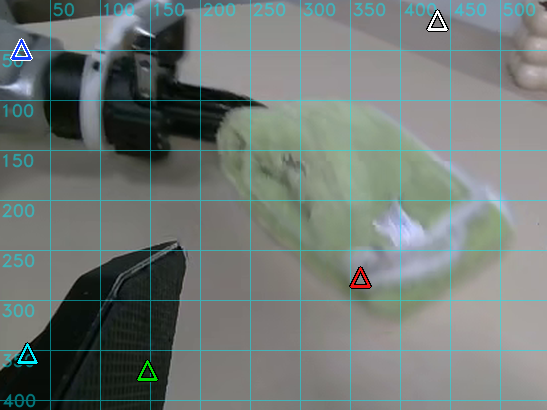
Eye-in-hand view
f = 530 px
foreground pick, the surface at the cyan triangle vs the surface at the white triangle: The surface at the cyan triangle
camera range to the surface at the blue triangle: 302 millimetres
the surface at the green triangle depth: 81 millimetres
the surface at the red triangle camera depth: 204 millimetres
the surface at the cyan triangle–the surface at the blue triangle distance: 278 millimetres
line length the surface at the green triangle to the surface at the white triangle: 784 millimetres
